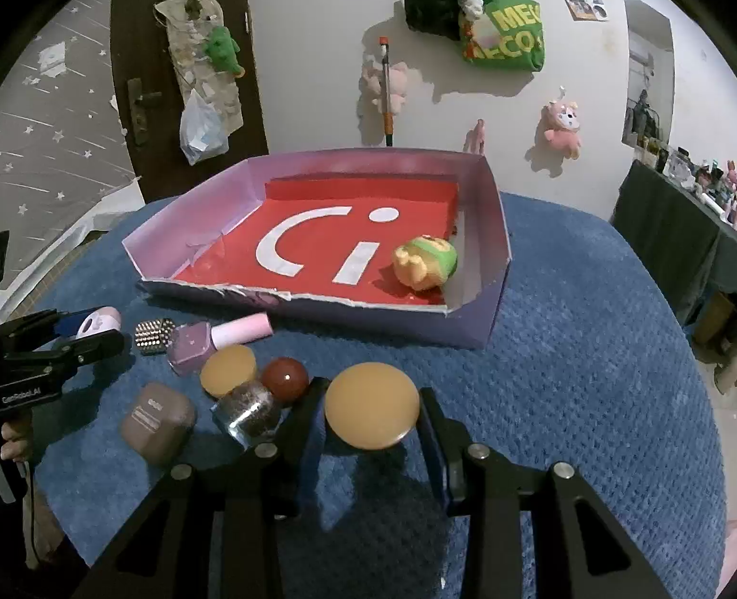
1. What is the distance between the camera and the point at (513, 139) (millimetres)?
I'd estimate 1029 mm.
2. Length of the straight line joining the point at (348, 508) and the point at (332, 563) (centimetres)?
Estimated: 2.9 cm.
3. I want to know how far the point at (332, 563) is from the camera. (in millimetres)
Approximately 87 mm.
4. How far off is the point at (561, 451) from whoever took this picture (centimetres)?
Depth: 11.4 cm.
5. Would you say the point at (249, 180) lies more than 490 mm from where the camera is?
No
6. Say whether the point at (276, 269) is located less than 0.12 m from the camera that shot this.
No
